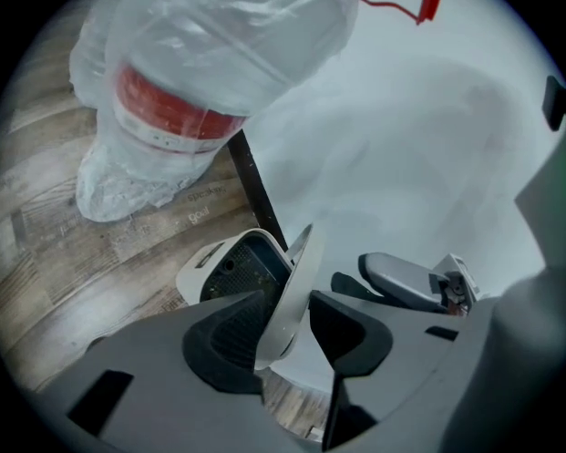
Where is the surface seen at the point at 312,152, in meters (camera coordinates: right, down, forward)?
(0.075, -0.190, 0.326)

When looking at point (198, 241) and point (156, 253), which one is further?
point (198, 241)

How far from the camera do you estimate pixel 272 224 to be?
486 mm

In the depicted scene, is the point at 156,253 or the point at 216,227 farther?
the point at 216,227

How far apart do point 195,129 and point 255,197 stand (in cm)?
32.9

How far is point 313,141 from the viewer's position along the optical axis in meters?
0.31

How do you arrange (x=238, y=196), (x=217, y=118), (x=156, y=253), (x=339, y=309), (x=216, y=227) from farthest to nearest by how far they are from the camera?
(x=238, y=196)
(x=216, y=227)
(x=156, y=253)
(x=217, y=118)
(x=339, y=309)

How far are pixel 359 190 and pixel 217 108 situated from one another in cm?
32.4

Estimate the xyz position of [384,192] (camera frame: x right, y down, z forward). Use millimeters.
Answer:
(239, -80, 278)

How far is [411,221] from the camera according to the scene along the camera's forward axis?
264mm

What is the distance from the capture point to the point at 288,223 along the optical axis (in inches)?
17.88

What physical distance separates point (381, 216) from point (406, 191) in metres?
0.08

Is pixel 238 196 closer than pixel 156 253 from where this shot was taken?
No

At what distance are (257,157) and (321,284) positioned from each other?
0.51 m

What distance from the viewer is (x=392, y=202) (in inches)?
10.84

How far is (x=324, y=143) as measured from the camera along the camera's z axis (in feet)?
0.99

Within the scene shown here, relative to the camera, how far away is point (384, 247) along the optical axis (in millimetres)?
325

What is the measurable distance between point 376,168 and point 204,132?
343mm

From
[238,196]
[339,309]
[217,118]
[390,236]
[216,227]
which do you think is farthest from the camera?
[238,196]

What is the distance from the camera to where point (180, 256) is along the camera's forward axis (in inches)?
11.84

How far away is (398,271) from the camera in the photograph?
88 millimetres

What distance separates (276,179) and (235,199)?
158mm

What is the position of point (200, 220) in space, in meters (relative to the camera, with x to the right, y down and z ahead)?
(-0.233, -0.018, 0.353)
